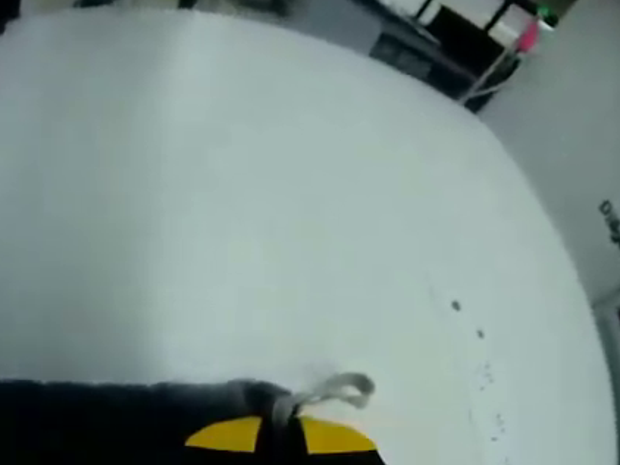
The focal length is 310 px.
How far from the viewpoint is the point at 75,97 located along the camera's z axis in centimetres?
17.3

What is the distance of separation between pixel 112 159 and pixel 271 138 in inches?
4.59

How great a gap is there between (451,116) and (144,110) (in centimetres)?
57.3

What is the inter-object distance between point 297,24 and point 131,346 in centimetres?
278.8

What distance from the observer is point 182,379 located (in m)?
0.11

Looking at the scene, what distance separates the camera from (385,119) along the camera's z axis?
0.36 m

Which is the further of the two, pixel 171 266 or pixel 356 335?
pixel 356 335

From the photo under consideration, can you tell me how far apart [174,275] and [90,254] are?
44 millimetres

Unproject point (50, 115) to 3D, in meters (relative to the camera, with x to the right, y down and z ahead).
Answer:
(-0.179, -0.095, 0.154)

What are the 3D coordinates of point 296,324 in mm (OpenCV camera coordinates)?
(-6, 46, 150)

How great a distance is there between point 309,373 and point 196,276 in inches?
2.83

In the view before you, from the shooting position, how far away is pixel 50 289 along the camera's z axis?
10.2 cm

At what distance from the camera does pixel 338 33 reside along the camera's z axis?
185.9 cm

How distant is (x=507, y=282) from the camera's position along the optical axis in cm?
28.9

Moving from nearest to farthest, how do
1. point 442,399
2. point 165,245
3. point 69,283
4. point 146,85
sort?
point 69,283, point 165,245, point 442,399, point 146,85

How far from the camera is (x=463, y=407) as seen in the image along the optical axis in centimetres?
16.9

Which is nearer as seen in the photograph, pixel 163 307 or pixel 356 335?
pixel 163 307

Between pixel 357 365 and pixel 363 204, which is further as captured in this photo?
pixel 363 204

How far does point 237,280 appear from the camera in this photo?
0.490 feet

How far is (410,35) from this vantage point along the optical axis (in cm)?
163.7

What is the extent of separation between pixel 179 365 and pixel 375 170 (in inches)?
8.74

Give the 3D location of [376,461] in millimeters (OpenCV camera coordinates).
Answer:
(22, 64, 70)

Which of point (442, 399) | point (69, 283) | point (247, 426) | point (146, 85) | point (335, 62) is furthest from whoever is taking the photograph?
point (335, 62)
